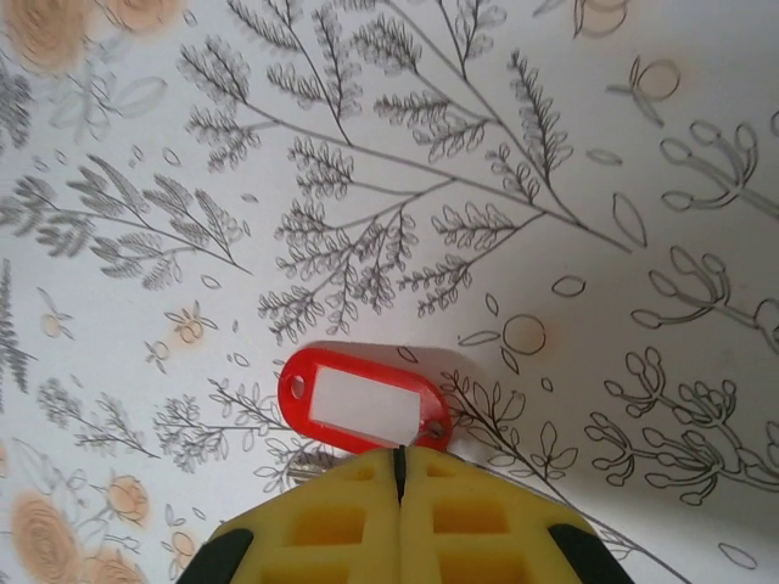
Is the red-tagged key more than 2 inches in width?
No
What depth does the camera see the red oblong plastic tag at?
4.8 inches
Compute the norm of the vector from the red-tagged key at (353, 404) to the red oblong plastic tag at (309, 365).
0.6 inches
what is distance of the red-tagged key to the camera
4.6 inches
